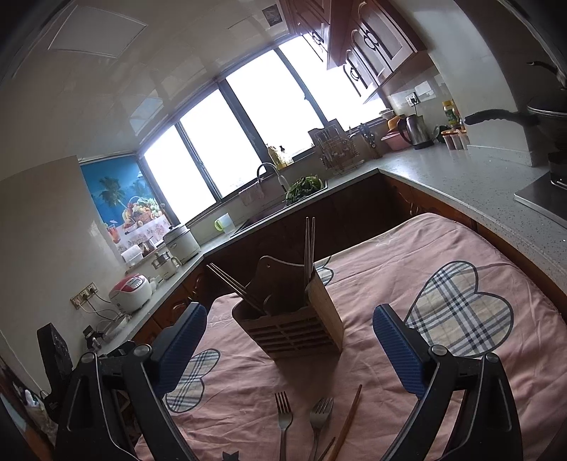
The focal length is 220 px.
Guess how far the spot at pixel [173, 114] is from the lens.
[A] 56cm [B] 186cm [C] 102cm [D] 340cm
B
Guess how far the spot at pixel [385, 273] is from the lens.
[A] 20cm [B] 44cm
B
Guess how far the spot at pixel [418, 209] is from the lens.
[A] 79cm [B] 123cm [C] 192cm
A
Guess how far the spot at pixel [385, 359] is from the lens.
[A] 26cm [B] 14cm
A
